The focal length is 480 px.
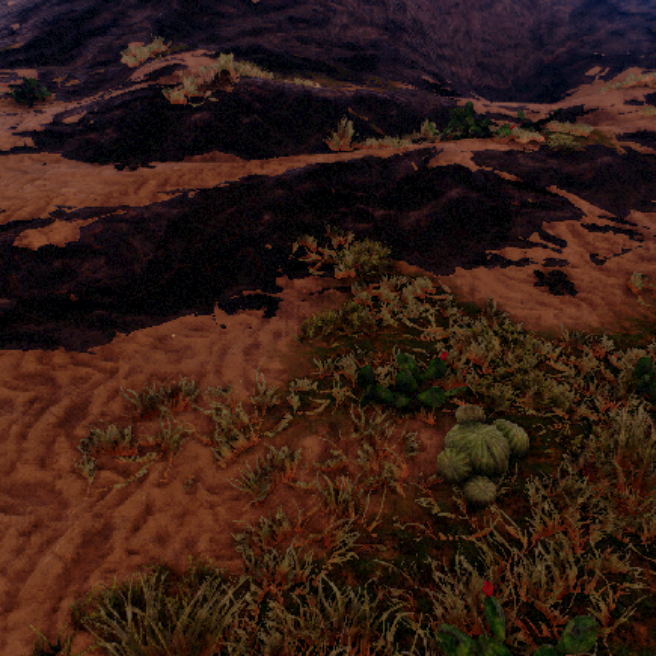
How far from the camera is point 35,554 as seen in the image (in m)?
2.54

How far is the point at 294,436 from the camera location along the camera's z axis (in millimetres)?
3179

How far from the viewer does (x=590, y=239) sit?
570 cm

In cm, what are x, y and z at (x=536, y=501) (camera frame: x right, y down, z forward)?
(106, 88, 248)

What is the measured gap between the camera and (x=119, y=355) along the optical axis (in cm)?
434

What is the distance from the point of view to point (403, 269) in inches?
204

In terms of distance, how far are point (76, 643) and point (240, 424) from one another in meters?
1.49

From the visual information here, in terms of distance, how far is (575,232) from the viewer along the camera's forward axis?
5.80 meters

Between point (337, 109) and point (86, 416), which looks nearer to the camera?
point (86, 416)

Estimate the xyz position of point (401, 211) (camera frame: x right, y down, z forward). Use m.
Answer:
(0.90, -1.41, 5.76)

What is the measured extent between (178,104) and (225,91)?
81 centimetres

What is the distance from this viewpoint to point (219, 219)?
5.45m

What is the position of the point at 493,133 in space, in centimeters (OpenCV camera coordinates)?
(253, -296, 716)

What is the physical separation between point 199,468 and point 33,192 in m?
4.97

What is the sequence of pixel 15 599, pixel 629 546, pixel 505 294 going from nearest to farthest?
pixel 629 546
pixel 15 599
pixel 505 294

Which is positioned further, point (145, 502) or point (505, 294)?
point (505, 294)

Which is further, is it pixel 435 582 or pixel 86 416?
pixel 86 416

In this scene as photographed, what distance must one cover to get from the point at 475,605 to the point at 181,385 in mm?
2669

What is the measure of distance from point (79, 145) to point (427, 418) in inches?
289

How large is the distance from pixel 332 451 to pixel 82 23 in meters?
13.5

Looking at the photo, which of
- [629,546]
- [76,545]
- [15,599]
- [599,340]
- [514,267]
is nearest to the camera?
[629,546]

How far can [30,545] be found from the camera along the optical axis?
8.52ft

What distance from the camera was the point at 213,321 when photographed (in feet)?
15.3
